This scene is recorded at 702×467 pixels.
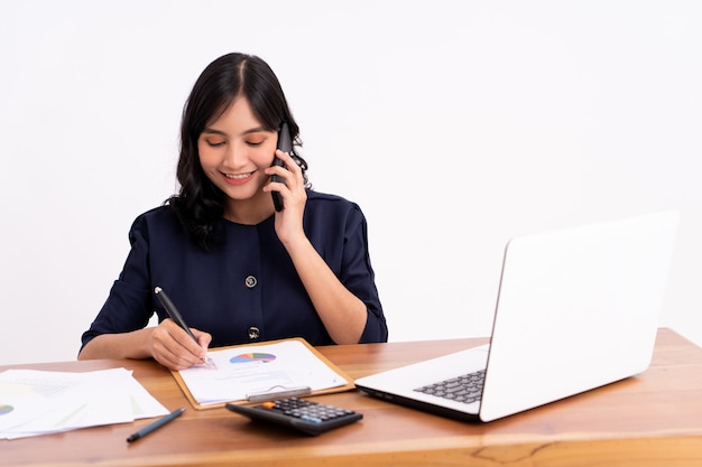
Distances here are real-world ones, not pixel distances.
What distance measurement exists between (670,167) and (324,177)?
1402 millimetres

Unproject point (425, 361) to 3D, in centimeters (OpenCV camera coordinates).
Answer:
(14, 24, 176)

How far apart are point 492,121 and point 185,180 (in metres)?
1.74

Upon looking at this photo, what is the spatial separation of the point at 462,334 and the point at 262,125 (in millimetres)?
1931

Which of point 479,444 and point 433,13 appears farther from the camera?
point 433,13

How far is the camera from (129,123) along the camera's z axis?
3.40m

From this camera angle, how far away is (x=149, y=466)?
1.27 m

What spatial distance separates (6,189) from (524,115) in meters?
1.95

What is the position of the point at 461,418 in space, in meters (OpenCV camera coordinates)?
(0.17, 0.28, 1.42)

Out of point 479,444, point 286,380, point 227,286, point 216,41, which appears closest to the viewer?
point 479,444

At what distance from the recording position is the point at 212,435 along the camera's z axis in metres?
1.38

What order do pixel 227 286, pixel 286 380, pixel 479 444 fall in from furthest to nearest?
1. pixel 227 286
2. pixel 286 380
3. pixel 479 444

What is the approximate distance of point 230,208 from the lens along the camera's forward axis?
2.26 m

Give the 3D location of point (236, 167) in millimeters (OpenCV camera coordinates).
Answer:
(-252, -145, 2068)

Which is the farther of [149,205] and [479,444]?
[149,205]

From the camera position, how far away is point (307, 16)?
3.51 metres

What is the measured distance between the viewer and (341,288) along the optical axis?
2070 millimetres

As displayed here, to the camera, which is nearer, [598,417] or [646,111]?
[598,417]

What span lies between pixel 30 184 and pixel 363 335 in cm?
177

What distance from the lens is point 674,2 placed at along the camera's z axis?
3730 mm

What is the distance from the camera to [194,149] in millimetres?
2203

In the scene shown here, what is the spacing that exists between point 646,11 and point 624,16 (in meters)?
0.10

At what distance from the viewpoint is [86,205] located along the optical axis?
135 inches
